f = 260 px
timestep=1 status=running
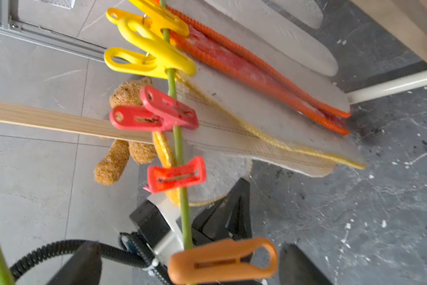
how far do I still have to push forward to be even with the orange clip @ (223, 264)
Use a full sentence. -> Along the tool axis, the orange clip @ (223, 264) sits beyond the tool tip by 2.6 centimeters.
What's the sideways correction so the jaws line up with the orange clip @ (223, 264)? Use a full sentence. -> Seen from the wrist camera, the orange clip @ (223, 264) is offset from the fingertips by 1.5 centimeters right.
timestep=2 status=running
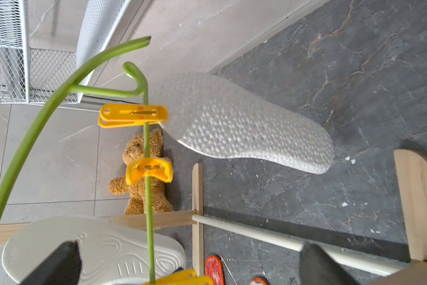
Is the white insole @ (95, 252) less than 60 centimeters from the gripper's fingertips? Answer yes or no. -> yes
